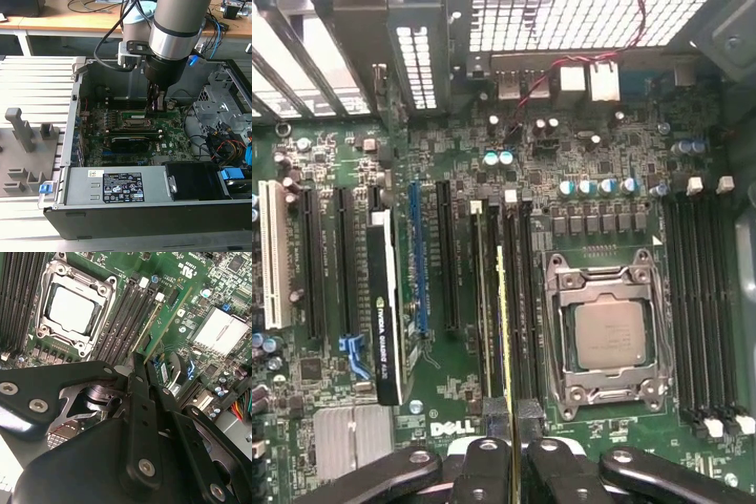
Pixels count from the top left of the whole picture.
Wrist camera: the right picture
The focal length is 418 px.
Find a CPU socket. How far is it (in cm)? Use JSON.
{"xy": [607, 336], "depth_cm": 25.5}
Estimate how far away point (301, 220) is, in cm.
24.7
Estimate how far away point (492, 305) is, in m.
0.255
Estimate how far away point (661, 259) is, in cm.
26.6
